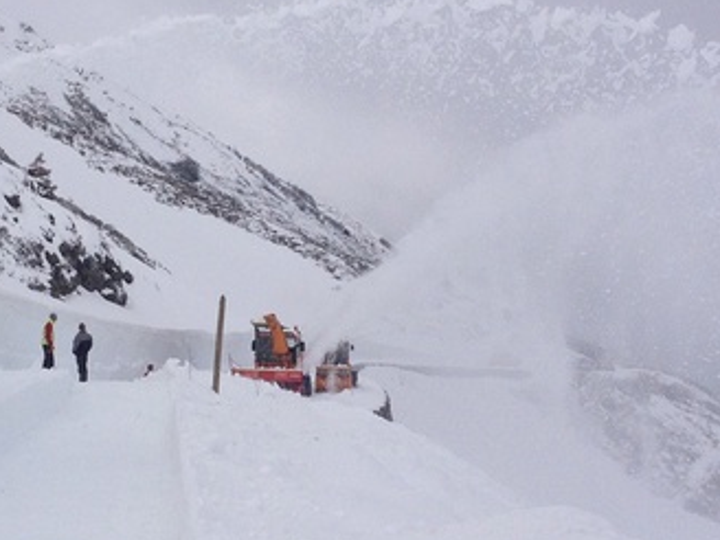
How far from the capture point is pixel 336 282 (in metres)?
74.9

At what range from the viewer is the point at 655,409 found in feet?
211

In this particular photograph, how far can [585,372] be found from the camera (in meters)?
68.3

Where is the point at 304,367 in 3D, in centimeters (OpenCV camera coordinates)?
(-195, 331, 3433)

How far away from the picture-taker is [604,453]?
2278 inches

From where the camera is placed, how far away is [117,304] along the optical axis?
42152mm

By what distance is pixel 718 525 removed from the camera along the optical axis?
4952cm

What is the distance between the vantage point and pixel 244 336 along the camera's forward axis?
50.3 metres

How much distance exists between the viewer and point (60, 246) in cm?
3843

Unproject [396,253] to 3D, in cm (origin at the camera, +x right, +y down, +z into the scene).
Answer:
(102, -50, 3160)

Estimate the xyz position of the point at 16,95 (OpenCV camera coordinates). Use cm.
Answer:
(-2690, -1375, 7635)

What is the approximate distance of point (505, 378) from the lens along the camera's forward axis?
210 ft
